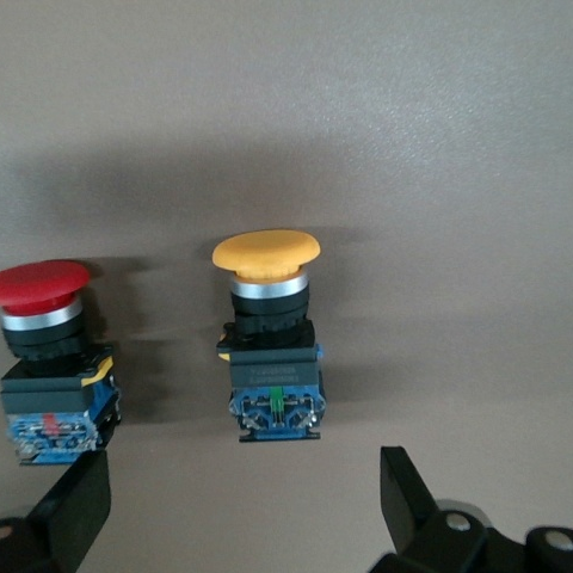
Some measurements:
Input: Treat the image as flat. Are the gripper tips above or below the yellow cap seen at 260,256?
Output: below
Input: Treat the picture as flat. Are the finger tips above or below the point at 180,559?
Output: above
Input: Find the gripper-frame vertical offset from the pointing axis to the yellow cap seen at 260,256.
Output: 71 millimeters up
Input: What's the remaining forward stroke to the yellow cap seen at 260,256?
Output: 8 millimeters
